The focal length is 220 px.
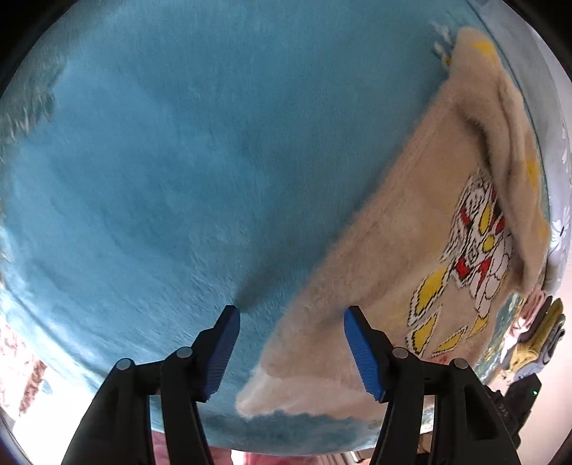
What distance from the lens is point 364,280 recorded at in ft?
0.41

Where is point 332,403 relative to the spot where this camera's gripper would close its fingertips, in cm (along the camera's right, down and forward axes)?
(4.2, 11.0, 2.8)

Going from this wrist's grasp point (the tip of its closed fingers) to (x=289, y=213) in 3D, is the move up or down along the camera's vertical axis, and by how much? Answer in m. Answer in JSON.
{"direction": "up", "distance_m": 0.050}

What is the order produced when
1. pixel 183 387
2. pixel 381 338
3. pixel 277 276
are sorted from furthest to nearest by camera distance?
1. pixel 277 276
2. pixel 381 338
3. pixel 183 387

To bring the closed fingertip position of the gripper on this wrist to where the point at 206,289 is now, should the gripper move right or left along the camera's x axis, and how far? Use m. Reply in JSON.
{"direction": "left", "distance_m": 0.041}

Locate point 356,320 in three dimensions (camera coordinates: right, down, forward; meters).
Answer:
(0.035, 0.038, 0.102)

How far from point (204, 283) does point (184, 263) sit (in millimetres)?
15

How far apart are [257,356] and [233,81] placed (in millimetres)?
157

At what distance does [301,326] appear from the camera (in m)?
0.13

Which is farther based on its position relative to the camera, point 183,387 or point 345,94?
point 345,94

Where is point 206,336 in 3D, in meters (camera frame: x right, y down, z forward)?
(-0.033, 0.039, 0.082)

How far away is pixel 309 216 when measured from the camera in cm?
10.9

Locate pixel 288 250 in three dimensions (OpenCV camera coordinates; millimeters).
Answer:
(1, 3, 112)

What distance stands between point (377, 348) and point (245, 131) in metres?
0.11

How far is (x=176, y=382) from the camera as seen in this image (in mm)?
52

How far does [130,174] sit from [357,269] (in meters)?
0.13

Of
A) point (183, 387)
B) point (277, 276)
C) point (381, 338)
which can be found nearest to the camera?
point (183, 387)

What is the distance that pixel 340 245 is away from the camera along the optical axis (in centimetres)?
11.8

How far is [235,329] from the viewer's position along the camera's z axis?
107 millimetres

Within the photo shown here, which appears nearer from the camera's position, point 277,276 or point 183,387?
point 183,387

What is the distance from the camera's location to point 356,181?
110 millimetres

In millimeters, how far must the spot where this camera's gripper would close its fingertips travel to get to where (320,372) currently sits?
67

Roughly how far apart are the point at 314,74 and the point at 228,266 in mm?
109

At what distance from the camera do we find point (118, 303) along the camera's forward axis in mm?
97

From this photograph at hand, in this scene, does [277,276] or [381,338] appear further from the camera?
[277,276]

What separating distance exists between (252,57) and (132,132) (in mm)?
68

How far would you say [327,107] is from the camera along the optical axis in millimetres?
95
